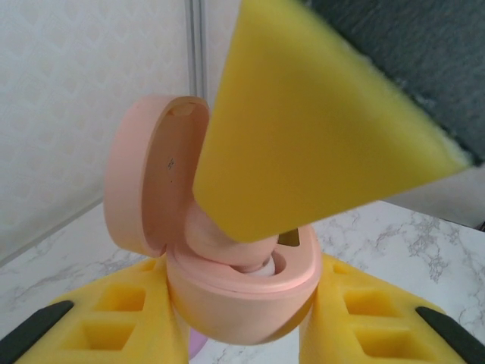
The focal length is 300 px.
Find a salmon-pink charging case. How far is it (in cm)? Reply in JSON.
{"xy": [233, 306], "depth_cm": 5.7}
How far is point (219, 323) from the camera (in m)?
0.061
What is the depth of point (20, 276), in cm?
44.0
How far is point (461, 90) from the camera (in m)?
0.033
